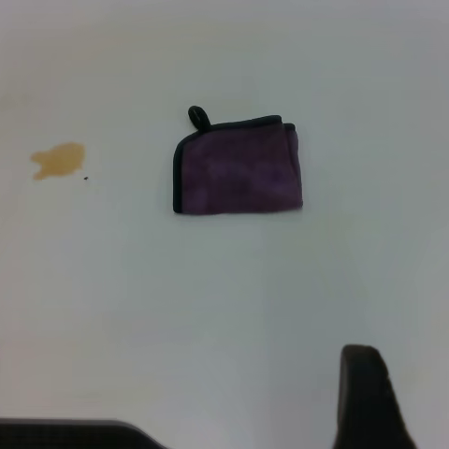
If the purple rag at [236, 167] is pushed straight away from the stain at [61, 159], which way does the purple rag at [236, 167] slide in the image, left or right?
right
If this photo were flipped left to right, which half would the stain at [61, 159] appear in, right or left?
right
